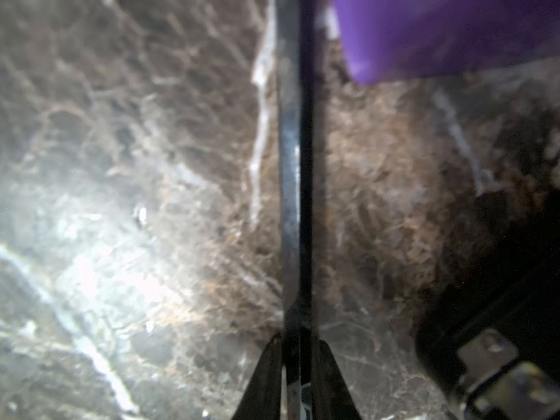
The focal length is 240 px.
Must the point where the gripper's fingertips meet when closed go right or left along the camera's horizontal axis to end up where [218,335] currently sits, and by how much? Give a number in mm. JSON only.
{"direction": "left", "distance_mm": 30}

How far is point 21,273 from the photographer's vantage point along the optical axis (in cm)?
8.0

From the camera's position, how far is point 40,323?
0.085m

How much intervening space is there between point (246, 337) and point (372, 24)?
108 millimetres

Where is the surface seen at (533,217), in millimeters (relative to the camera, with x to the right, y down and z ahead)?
(105, 3, 91)

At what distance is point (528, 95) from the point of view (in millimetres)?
78

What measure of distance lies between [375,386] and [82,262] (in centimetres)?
12.8

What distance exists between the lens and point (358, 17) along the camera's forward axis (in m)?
0.067

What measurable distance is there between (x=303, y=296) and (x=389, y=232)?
0.039 m

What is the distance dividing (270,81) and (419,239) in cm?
7.6

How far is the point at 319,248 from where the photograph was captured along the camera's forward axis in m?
0.086

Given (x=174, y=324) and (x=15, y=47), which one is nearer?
(x=15, y=47)

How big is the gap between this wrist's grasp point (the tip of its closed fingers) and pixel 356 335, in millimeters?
27

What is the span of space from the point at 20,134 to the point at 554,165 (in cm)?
18.1

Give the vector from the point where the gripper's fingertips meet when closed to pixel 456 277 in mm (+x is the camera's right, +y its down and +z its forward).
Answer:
(69, -25, 1)

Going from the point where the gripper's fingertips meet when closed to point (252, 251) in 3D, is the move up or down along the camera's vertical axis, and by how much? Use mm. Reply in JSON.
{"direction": "up", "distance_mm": 38}

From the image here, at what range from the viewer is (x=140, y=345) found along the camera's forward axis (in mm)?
90

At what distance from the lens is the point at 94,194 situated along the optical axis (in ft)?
0.249

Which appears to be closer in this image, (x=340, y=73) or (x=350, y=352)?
(x=340, y=73)

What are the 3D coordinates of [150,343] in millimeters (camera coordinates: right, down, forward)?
(-48, 47, 90)

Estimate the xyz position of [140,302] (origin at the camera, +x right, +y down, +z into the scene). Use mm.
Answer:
(-49, 31, 86)

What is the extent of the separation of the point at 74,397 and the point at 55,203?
7.2 centimetres

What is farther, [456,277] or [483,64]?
[456,277]

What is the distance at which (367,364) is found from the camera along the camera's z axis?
4.05 inches

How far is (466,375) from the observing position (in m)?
0.073
